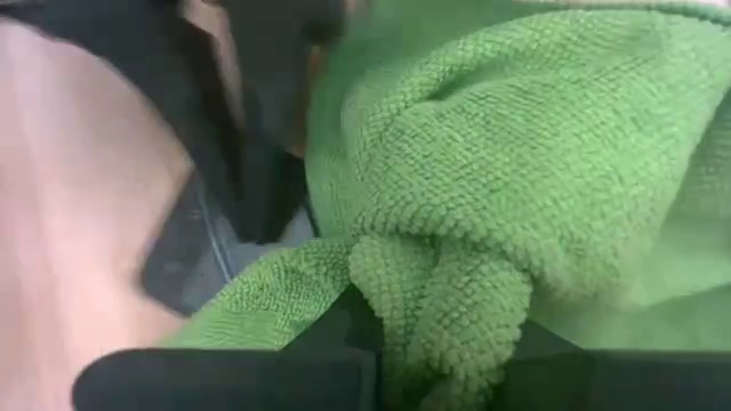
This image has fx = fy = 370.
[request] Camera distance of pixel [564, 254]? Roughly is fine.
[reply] approx. 8 cm
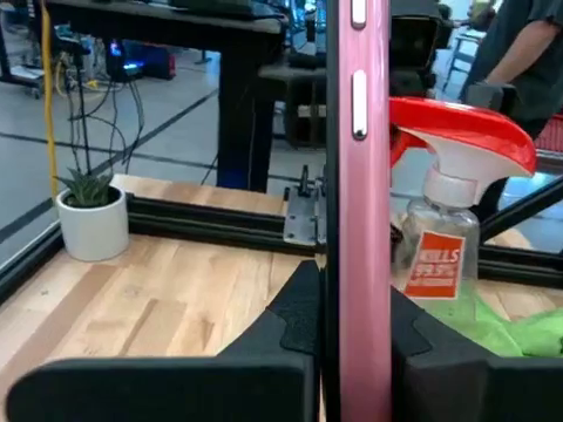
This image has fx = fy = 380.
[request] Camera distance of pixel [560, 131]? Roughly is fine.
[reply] approx. 200 cm
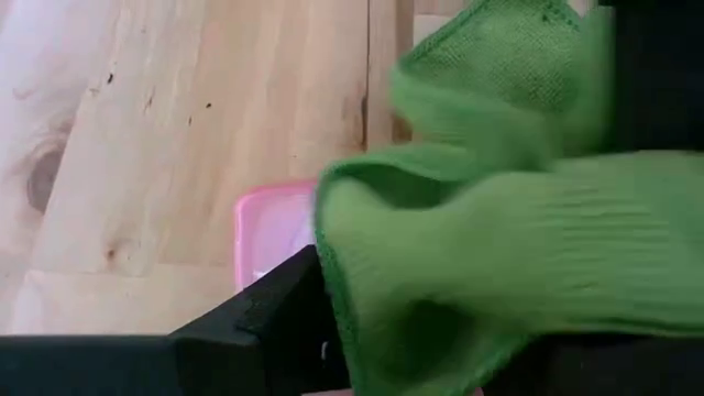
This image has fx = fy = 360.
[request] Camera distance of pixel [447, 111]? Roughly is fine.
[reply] approx. 10 cm
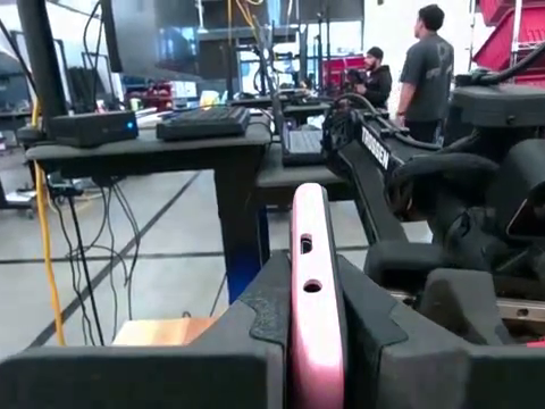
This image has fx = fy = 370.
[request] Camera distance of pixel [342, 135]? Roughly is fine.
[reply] approx. 51 cm
